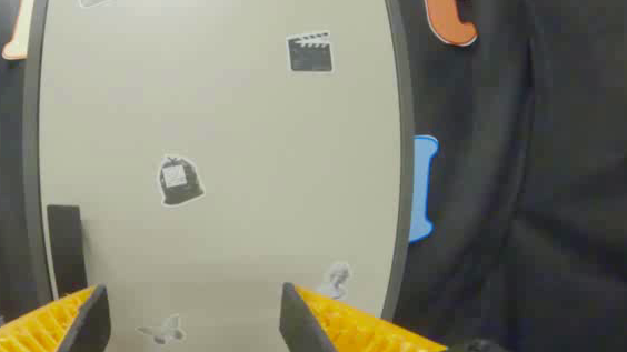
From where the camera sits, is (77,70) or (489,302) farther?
(489,302)

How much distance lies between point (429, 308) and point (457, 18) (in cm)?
86.4

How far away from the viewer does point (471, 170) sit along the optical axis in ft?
2.809

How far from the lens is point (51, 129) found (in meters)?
0.253

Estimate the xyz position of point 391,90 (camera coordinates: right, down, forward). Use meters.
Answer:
(0.081, -0.093, 0.349)

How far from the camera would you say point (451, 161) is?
0.868 m

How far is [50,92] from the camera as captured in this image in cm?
25.0

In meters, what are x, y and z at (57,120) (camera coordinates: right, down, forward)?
(-0.218, -0.053, 0.254)

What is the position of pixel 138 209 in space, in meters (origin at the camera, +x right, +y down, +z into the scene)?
(-0.146, 0.035, 0.283)

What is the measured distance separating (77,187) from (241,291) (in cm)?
18.4

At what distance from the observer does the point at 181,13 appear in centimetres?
28.2

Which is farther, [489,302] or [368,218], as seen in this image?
[489,302]

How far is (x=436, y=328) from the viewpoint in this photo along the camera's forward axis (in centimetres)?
96.5

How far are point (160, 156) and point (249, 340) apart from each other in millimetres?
223

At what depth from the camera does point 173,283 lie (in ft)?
0.974

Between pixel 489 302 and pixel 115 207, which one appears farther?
pixel 489 302

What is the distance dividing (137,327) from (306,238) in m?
0.186

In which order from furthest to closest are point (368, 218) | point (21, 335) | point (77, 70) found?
point (368, 218) → point (77, 70) → point (21, 335)

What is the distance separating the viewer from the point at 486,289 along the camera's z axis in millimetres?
930

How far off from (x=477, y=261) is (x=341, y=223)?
760 millimetres

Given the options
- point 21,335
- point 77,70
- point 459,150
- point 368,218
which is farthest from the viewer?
point 459,150

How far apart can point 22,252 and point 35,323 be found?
88.4 cm

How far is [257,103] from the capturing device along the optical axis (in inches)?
12.19
